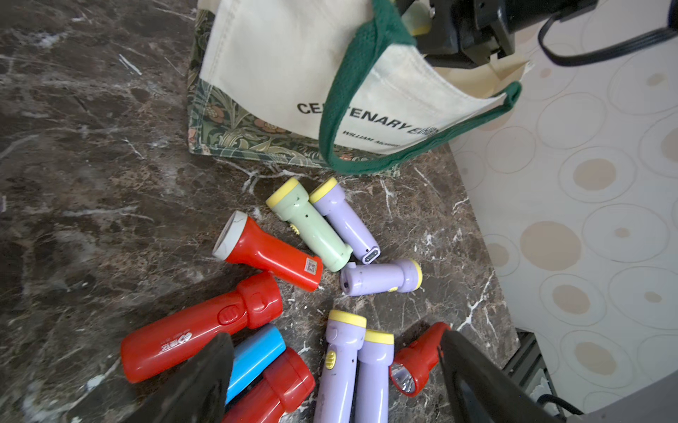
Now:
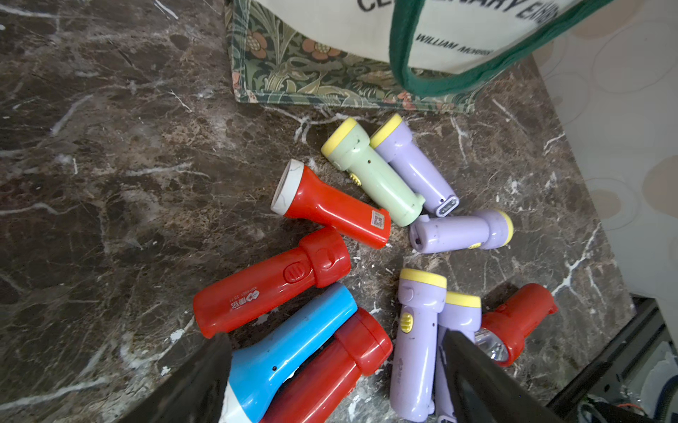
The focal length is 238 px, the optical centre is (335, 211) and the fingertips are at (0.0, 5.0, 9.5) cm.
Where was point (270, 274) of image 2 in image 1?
[204, 317]
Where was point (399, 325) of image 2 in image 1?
[325, 363]
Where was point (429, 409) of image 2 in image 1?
out of view
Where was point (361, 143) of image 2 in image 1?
[300, 200]
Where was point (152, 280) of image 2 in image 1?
[75, 323]
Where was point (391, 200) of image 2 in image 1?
[324, 249]
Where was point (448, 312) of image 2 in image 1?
[366, 349]
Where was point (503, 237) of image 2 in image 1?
[414, 282]
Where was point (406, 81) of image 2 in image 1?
[332, 164]
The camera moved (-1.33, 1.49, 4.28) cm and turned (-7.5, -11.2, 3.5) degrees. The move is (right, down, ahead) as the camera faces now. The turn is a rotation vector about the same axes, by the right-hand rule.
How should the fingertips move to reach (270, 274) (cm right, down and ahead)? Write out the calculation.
Same point in image 1: (204, 317)
Lens distortion: small
Corrected for the turn = (204, 317) rotated by (7.5, 11.2, -3.5) degrees = (269, 280)
Parallax in y = 280 - 274 = 6 px, too small to triangulate
Depth by eye ~ 18.2 cm
Right of the camera ~ -5.0 cm
Down from the camera ~ 4.6 cm
From the fingertips = (right, down, depth) - fingertips = (-5.0, 4.6, 18.2) - (0.0, 5.0, 9.5) = (-5.0, -0.4, 8.7) cm
Would the fingertips close on that exact spot? no
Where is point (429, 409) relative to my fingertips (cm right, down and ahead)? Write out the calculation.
Same point in image 1: out of view, so can't triangulate
Depth by eye ~ 21.4 cm
Right of the camera ~ 8.5 cm
Down from the camera ~ 16.7 cm
From the fingertips = (right, down, depth) - fingertips = (8.5, 16.7, 21.4) - (0.0, 5.0, 9.5) = (8.5, 11.7, 11.9) cm
Would the fingertips close on that exact spot? no
